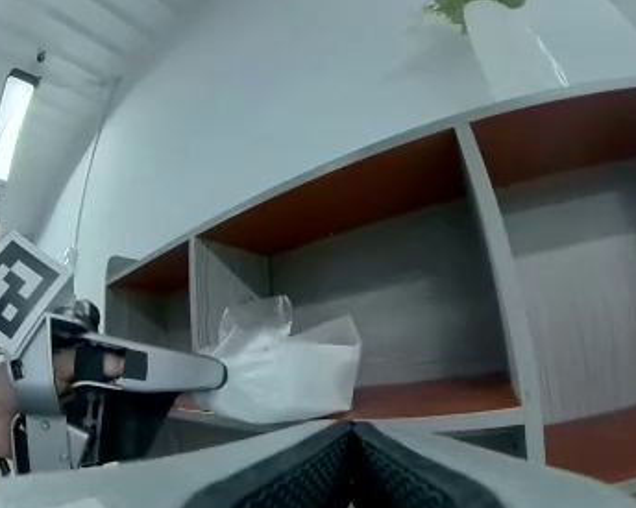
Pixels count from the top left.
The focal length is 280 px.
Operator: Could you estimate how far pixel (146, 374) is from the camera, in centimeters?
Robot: The depth is 16.0 centimeters.
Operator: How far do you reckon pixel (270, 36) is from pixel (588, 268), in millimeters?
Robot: Straight line: 752 millimeters.
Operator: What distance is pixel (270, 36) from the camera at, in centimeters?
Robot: About 58.3 centimeters.
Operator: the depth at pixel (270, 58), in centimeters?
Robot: 55.1 centimeters from the camera.
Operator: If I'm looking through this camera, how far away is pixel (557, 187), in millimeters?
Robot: About 233 millimeters.
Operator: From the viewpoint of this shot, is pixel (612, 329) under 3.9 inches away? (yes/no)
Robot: no
